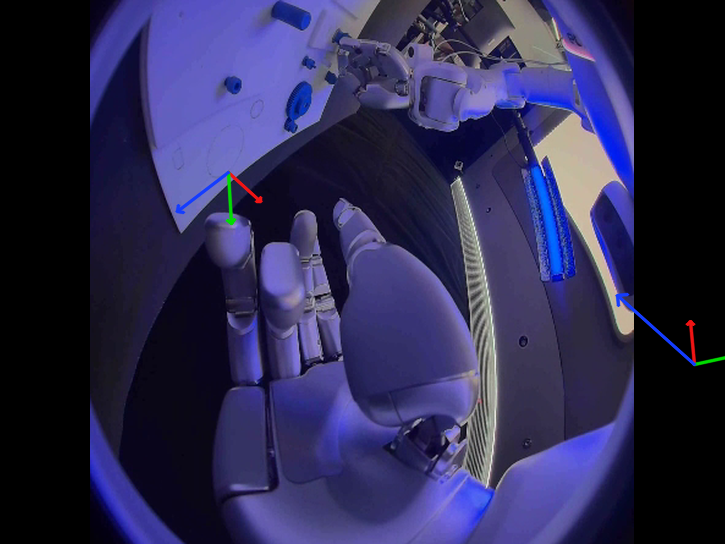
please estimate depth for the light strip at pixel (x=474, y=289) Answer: About 137.7 centimeters
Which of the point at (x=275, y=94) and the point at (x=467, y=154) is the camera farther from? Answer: The point at (x=467, y=154)
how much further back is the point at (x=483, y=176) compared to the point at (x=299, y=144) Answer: About 155.5 centimeters
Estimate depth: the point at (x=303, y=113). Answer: About 23.0 centimeters
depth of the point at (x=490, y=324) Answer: About 110.4 centimeters
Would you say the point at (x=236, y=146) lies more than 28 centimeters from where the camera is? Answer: No
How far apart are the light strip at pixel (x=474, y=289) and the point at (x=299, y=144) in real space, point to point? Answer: About 165.4 centimeters
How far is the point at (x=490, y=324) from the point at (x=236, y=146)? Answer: About 162.5 centimeters
